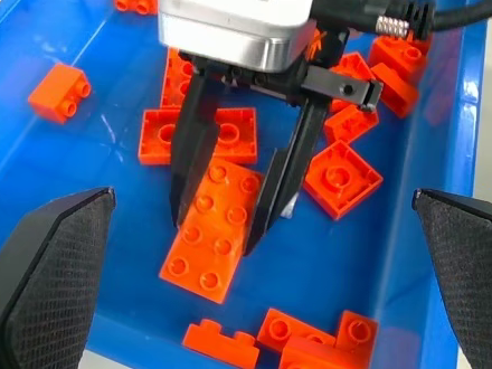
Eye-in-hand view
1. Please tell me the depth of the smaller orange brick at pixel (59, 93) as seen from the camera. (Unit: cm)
About 23.7 centimetres.
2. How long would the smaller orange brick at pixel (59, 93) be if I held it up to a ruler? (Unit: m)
About 0.033 metres.
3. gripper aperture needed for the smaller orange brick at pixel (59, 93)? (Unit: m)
About 0.024 metres.
